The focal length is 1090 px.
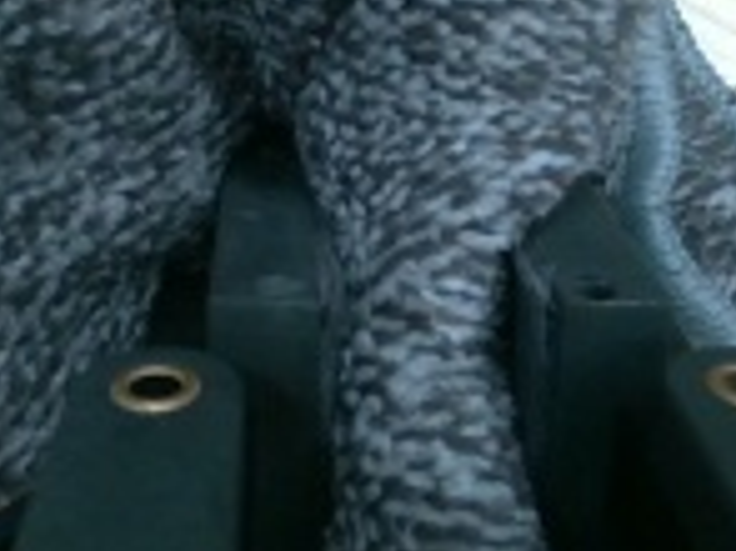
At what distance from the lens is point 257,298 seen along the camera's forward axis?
0.076m

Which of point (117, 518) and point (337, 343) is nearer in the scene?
point (117, 518)

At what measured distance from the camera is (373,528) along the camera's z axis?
7.7cm

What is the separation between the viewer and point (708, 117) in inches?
5.12

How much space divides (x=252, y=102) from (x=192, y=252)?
14 millimetres

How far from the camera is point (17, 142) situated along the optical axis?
8.2 cm

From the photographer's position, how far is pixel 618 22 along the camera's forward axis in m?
0.086

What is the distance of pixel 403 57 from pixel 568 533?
37 mm

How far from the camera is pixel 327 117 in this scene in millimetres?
88

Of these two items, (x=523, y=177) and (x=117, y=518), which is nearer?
(x=117, y=518)

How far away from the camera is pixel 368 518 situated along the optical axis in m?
0.078

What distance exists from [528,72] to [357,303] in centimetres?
2.2

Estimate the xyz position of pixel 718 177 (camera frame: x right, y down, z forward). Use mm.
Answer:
(40, -12, 128)

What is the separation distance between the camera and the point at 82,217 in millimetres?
88

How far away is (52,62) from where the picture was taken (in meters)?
0.080

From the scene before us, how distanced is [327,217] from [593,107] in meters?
0.023

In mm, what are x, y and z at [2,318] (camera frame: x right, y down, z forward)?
(-29, 3, 87)

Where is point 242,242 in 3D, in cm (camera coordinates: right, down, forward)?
(-1.0, -0.3, 8.3)

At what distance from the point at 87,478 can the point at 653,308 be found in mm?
39
